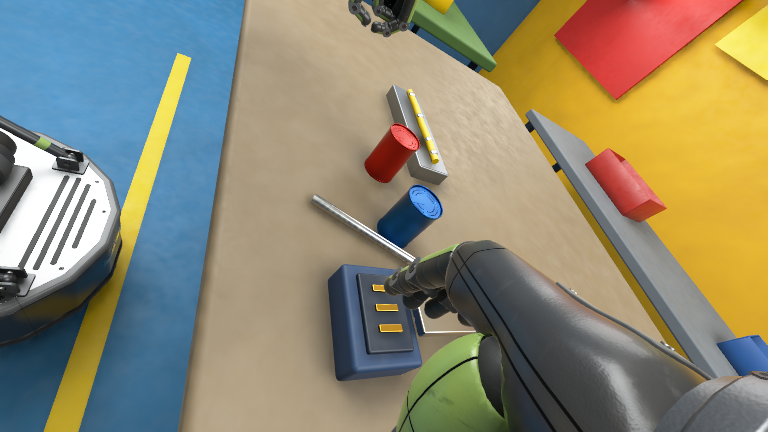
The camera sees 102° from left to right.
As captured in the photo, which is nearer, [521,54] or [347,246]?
[347,246]

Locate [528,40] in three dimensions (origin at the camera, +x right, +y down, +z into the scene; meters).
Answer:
(1.651, -2.005, 3.584)

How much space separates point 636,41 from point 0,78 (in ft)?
12.681

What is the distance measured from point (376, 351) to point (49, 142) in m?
0.946

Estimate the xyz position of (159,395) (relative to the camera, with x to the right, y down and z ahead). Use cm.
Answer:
(-59.8, 47.8, 83.5)

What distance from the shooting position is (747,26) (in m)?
2.073

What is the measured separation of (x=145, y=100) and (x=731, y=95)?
3.451m

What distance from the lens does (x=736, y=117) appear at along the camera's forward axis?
2.071m

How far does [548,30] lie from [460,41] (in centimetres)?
225.3

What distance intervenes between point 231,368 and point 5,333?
2.498 feet

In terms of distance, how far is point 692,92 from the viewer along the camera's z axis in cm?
228.3

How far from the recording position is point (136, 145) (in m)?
1.193

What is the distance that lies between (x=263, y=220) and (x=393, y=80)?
0.637 metres

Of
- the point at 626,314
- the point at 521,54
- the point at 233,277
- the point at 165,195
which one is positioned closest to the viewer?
the point at 233,277

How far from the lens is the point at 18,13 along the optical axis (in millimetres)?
1235

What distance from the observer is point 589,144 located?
2.818m

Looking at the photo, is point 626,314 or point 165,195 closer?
point 626,314

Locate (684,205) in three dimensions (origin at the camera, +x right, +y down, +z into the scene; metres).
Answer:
(2.115, -0.074, 2.207)

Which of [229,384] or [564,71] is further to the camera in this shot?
[564,71]

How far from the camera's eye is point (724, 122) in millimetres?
2114

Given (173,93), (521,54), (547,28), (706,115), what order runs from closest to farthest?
(173,93)
(706,115)
(547,28)
(521,54)

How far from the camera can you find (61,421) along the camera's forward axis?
0.718m

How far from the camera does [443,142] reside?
2.693 feet
